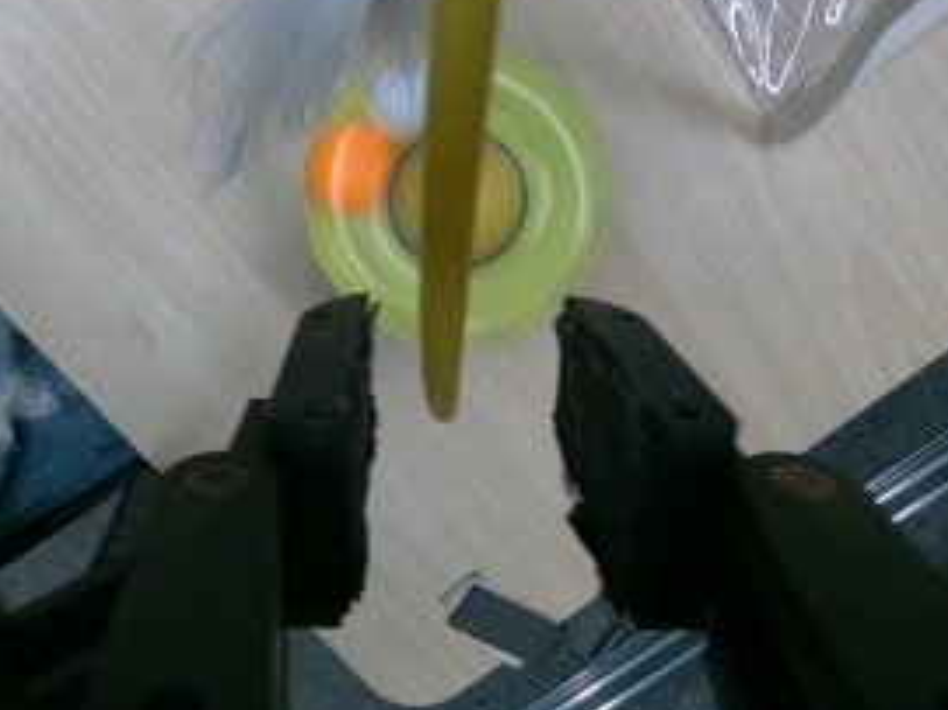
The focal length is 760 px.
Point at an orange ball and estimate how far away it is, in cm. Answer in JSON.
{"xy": [355, 155], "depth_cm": 20.5}
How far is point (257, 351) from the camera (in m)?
0.272
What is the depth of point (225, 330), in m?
0.269
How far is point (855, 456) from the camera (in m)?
1.036
